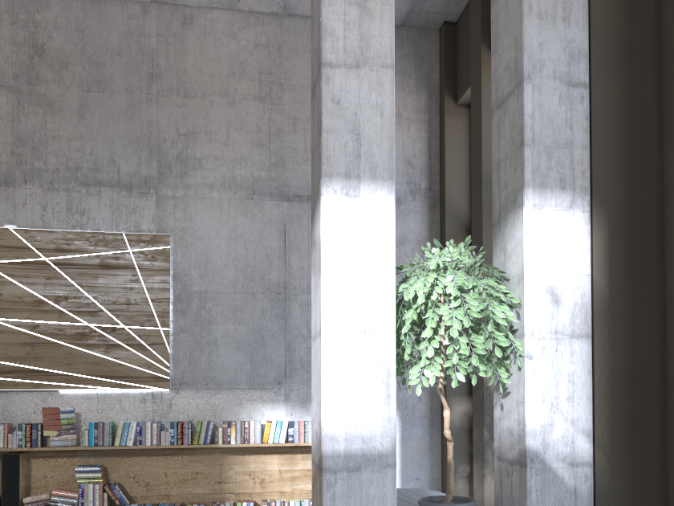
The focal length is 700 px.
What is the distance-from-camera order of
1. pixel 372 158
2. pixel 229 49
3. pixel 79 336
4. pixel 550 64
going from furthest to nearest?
pixel 229 49 → pixel 79 336 → pixel 550 64 → pixel 372 158

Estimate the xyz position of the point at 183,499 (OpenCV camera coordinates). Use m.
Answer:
(-1.50, 2.37, 6.62)

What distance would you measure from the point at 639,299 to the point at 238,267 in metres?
4.15

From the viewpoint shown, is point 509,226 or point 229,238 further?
point 229,238

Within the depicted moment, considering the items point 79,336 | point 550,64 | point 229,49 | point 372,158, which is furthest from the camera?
point 229,49

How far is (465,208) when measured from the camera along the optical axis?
7.42 metres

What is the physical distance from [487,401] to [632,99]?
9.21 feet

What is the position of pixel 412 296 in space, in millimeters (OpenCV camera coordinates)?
(416, 239, 3865)

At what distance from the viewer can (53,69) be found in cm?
725

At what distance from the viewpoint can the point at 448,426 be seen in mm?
3951

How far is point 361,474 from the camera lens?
3603 millimetres

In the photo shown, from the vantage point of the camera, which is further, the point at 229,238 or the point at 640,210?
the point at 229,238

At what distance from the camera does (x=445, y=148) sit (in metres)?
7.50

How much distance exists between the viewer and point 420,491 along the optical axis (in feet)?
15.1

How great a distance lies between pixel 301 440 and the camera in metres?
6.62

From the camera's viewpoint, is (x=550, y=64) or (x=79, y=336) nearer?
(x=550, y=64)

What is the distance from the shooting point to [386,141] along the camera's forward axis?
3967 mm

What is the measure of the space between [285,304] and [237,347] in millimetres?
644

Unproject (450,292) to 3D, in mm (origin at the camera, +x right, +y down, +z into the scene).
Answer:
(606, 211, 3757)

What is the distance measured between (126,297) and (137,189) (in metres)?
1.07

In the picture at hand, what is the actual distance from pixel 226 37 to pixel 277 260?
7.49 feet

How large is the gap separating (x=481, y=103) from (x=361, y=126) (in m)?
2.83

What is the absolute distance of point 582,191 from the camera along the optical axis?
13.4 ft
